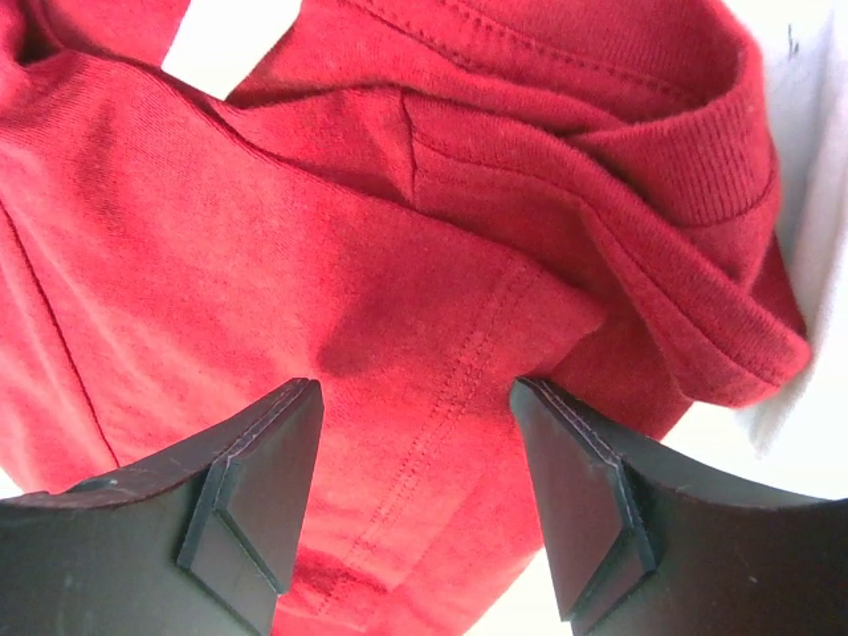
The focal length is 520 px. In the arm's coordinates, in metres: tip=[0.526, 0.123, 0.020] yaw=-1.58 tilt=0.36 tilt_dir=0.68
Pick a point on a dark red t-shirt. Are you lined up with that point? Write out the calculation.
Dark red t-shirt: at (448, 198)
Where the gripper would land: (414, 389)
Gap right in the picture ≈ 0.007 m
Gap up in the picture ≈ 0.057 m
Picture right, in the arm's axes = (cos(yaw), sin(yaw)) = (cos(-1.58), sin(-1.58)) = (-0.009, -1.000)
Picture up, in the arm's axes = (-sin(yaw), cos(yaw)) = (1.000, -0.009)
Move = gap right * picture right + gap up * picture up = 0.007 * (-0.009, -1.000) + 0.057 * (1.000, -0.009) = (0.057, -0.008) m
Target = tip + move = (0.526, 0.123) + (0.057, -0.008) = (0.583, 0.115) m
Length of the move = sqrt(0.057^2 + (-0.008)^2) = 0.058 m
Lined up (within 0.02 m)? 0.058 >= 0.02, so no
